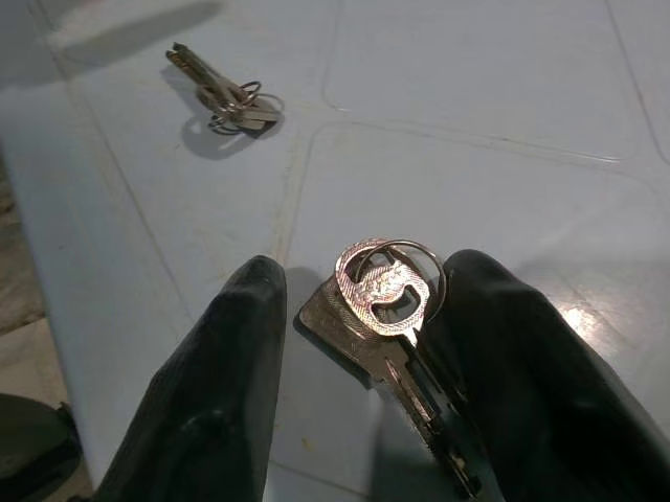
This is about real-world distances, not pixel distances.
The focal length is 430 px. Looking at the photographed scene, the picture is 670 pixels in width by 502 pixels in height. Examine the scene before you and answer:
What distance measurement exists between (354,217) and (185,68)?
8.2cm

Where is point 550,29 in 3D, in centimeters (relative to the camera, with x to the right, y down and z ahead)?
(8.3, -8.2, 16.2)

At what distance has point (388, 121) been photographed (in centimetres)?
13.6

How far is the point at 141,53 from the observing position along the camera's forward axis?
15.7 cm

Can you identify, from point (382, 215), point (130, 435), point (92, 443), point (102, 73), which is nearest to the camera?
point (130, 435)

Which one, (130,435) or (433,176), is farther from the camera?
(433,176)

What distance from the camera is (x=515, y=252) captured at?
0.362 feet

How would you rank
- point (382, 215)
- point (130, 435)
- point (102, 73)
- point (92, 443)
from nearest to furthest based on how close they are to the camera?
point (130, 435)
point (92, 443)
point (382, 215)
point (102, 73)

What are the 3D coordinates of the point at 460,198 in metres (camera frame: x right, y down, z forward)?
(0.036, -0.013, 0.120)

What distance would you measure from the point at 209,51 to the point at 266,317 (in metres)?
0.118

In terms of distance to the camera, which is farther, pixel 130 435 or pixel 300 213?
pixel 300 213

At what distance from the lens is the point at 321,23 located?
165mm

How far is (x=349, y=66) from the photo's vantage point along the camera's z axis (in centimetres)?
15.1

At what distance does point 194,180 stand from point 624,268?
0.121 m

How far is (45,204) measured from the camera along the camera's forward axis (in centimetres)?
13.1

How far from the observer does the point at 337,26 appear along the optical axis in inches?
6.44

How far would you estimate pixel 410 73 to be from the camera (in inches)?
5.86

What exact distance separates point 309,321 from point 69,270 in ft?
0.233

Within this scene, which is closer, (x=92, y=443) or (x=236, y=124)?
(x=92, y=443)

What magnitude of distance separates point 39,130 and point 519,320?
159mm

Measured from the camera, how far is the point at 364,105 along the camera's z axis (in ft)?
0.460

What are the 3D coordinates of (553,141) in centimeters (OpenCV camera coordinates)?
(6.8, -3.2, 13.1)

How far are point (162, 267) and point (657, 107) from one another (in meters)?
0.163
